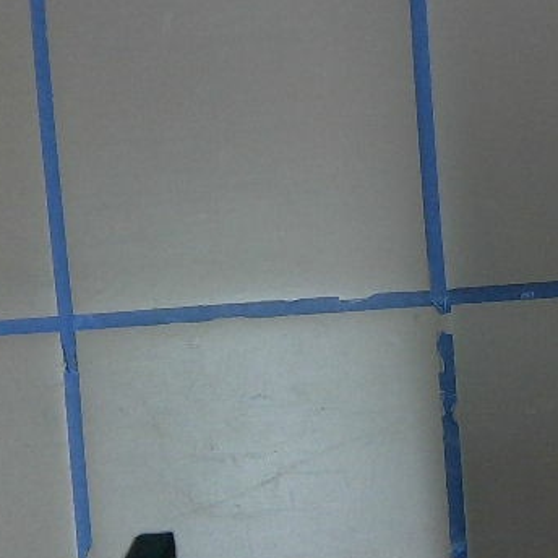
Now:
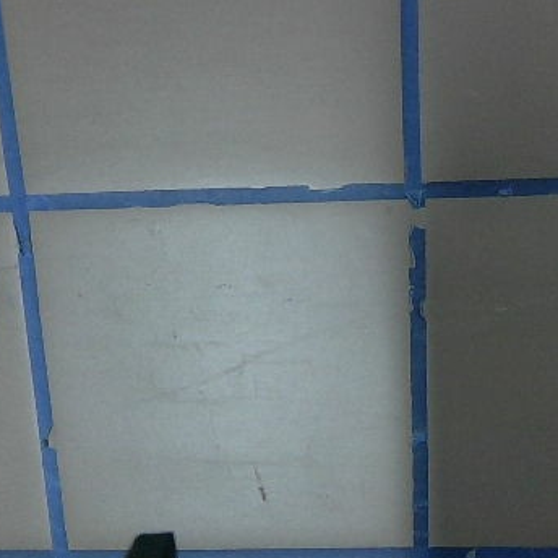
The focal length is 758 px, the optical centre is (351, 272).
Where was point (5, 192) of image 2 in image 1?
[54, 313]
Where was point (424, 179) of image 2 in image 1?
[448, 286]
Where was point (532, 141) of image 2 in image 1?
[550, 247]
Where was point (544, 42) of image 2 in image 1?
[554, 155]
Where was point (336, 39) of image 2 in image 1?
[360, 161]
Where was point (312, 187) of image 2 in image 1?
[342, 297]
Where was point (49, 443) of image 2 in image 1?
out of view
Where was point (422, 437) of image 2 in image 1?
[461, 547]
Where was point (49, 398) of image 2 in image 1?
[88, 515]
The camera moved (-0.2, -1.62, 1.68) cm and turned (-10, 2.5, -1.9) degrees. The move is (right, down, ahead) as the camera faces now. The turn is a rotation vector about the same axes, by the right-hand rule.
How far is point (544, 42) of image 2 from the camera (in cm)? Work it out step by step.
Same point in image 1: (554, 155)
Lens distortion: small
Corrected for the turn = (554, 155) rotated by (10, -2.5, 1.9) degrees = (533, 23)
Shift in y = 23 − 42 = -19 px
Pixels from centre = 23 − 272 = -249 px
Depth = (focal length × move down − pixels from centre × move ahead) ÷ shift = (758 × (-1.62) − (-249) × 1.68) ÷ (-19) = (-1227.96 − (-418.32)) ÷ (-19) = -809.64 ÷ (-19) = 42.6 cm
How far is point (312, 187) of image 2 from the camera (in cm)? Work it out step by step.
Same point in image 1: (342, 297)
Lens distortion: small
Corrected for the turn = (342, 297) rotated by (10, -2.5, 1.9) degrees = (310, 163)
Shift in y = 163 − 187 = -24 px
Pixels from centre = 163 − 272 = -109 px
Depth = (focal length × move down − pixels from centre × move ahead) ÷ shift = (758 × (-1.62) − (-109) × 1.68) ÷ (-24) = (-1227.96 − (-183.12)) ÷ (-24) = -1044.84 ÷ (-24) = 43.5 cm
